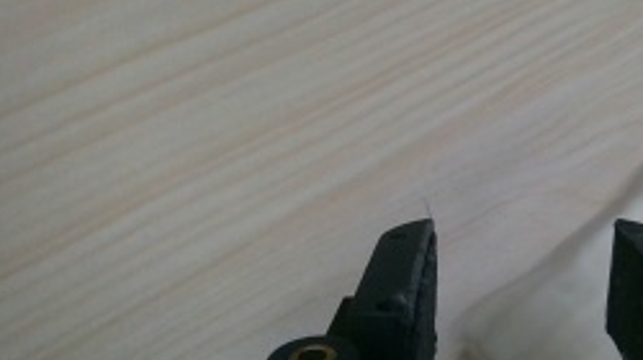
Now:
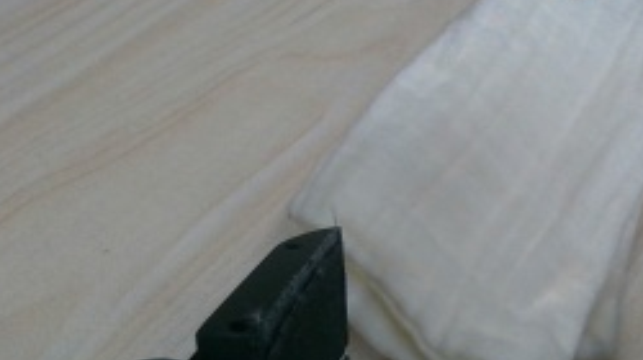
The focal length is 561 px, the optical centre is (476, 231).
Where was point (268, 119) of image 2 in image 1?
[532, 259]
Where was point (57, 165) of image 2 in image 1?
[330, 269]
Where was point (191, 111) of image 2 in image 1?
[458, 236]
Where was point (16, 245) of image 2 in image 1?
hidden
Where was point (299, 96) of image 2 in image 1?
[564, 239]
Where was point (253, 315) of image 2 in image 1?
on the gripper
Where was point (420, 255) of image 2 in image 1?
out of view
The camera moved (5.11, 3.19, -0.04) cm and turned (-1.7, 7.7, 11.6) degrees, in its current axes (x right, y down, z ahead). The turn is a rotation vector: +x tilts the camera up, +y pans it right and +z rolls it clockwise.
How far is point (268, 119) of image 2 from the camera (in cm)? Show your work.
In image 1: (532, 259)
Lens distortion: small
With the camera's turn undone = (532, 259) rotated by (1.7, -7.7, -11.6) degrees = (460, 238)
Parallax in x = 460 - 268 = 192 px
Pixels from centre = 460 - 476 = -16 px
Depth = (focal length × move right - pixels from centre × move ahead) / parallax = (561 × 5.11 - (-16) × (-0.04)) / 192 = (2866.71 - 0.64) / 192 = 2866.07 / 192 = 14.9 cm
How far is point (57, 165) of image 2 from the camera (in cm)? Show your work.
In image 1: (330, 269)
Lens distortion: small
With the camera's turn undone = (330, 269) rotated by (1.7, -7.7, -11.6) degrees = (257, 291)
Parallax in x = 257 - 57 = 200 px
Pixels from centre = 257 - 476 = -219 px
Depth = (focal length × move right - pixels from centre × move ahead) / parallax = (561 × 5.11 - (-219) × (-0.04)) / 200 = (2866.71 - 8.76) / 200 = 2857.95 / 200 = 14.3 cm
